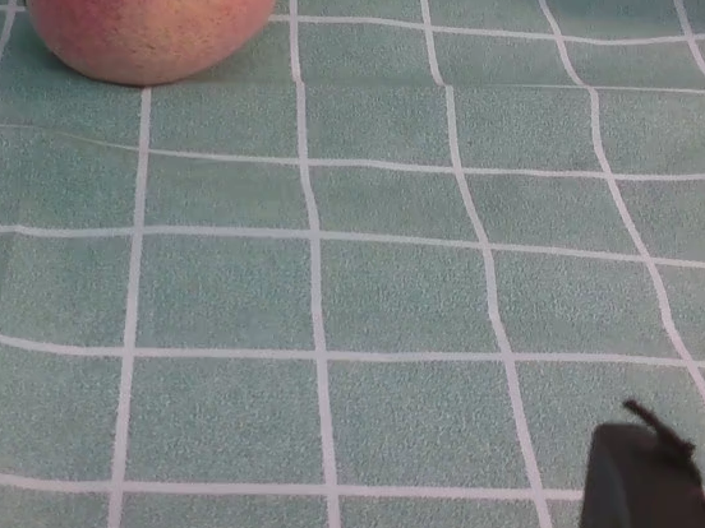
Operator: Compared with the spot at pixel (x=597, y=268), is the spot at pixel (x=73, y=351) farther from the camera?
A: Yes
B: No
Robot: B
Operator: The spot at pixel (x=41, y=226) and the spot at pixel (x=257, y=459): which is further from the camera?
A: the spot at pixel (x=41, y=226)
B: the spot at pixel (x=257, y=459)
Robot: A
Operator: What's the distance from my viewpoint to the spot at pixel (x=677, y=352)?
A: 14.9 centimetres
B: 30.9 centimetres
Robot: B
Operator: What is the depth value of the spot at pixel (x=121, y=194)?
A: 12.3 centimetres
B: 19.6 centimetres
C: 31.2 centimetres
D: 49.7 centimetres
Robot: C
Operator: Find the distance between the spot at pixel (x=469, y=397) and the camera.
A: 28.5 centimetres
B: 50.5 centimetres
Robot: A
